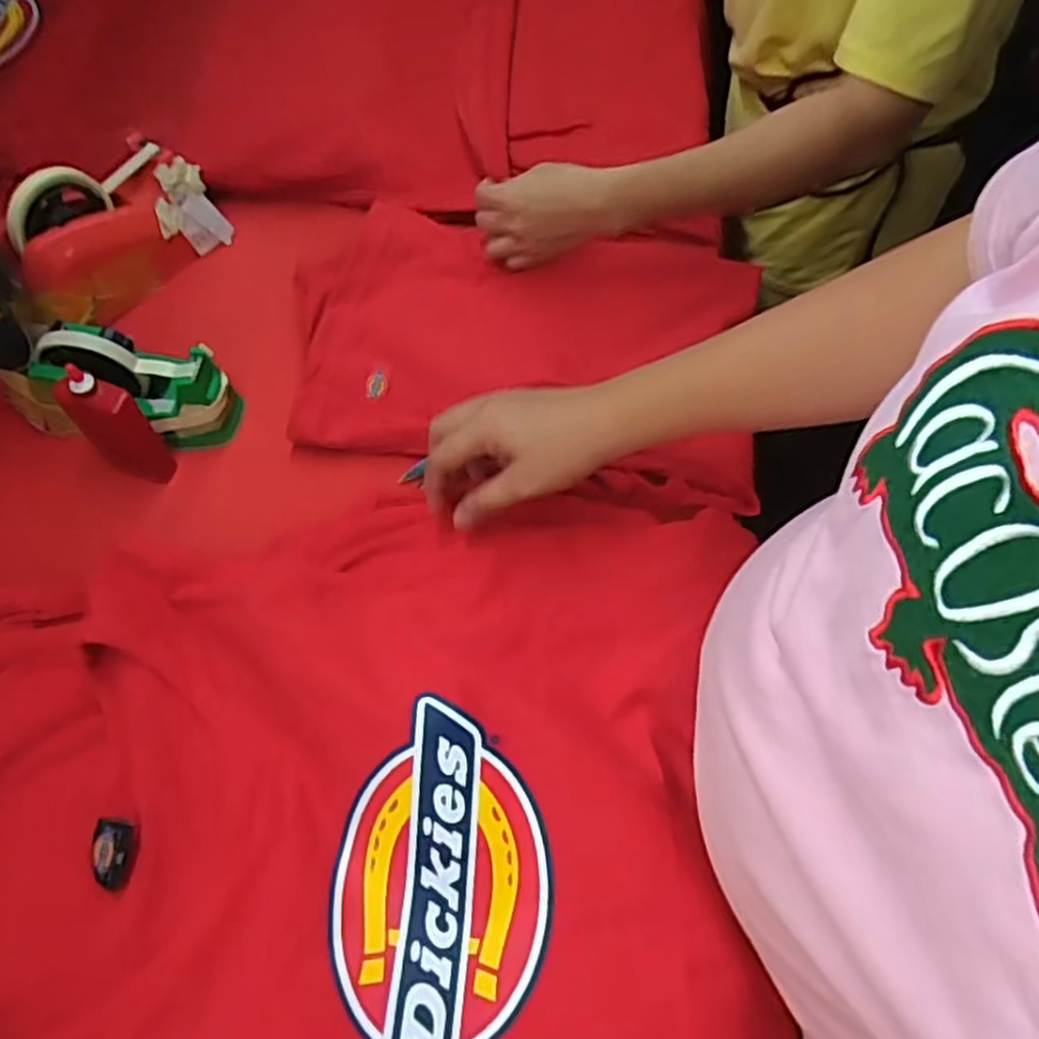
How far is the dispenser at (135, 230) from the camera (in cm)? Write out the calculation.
Edge pixels: (20, 277), (203, 174)
Physical size ≈ 18.8 cm
Size in the image = sqrt((203 - 20)^2 + (277 - 174)^2) = 210 px
Focal length ≈ 750 px
Depth = focal length * physical size / size in the image = 750 * 18.8 / 210 = 67.1 cm
